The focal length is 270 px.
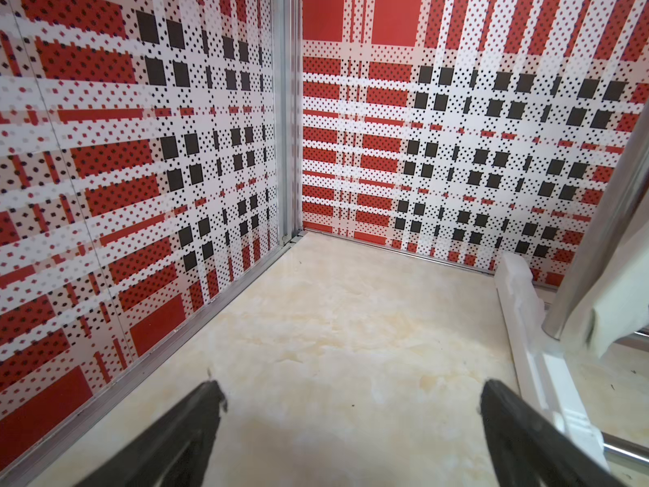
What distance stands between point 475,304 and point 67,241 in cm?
45.2

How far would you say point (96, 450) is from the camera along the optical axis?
0.706 feet

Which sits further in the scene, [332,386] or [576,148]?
[576,148]

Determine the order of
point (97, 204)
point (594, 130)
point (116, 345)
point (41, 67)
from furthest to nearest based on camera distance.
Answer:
point (594, 130), point (116, 345), point (97, 204), point (41, 67)

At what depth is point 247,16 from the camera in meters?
0.377

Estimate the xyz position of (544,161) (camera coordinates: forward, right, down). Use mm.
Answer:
(394, 344, -120)

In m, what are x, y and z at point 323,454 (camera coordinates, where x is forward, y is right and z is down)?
(0.211, 0.000, 0.150)

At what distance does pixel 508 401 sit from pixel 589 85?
1.556 feet

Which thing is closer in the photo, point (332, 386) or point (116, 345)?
point (332, 386)

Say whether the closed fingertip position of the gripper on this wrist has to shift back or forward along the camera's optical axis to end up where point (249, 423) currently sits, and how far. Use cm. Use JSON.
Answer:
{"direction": "forward", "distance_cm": 13.6}

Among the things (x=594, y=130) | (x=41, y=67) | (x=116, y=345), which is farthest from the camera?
(x=594, y=130)

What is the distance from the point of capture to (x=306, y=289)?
1.268 feet

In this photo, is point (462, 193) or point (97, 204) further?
point (462, 193)

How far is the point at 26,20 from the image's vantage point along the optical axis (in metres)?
0.202

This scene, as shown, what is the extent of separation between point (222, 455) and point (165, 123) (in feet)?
0.976

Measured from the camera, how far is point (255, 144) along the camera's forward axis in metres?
0.449

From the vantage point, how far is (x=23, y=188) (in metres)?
0.220

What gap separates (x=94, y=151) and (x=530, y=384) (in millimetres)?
437

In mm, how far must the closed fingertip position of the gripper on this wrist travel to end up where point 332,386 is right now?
181

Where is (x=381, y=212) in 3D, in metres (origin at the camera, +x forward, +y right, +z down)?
(0.525, 0.114, -0.057)

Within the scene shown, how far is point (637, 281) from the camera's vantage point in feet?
0.471

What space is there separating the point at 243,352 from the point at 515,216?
0.463m

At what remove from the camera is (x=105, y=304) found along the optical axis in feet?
0.957

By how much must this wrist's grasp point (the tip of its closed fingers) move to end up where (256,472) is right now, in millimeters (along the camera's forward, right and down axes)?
(107, -57, 103)

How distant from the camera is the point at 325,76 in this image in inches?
18.01

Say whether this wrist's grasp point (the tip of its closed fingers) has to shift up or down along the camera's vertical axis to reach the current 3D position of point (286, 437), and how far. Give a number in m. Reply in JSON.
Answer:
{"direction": "down", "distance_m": 0.094}

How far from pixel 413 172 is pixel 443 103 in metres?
0.110
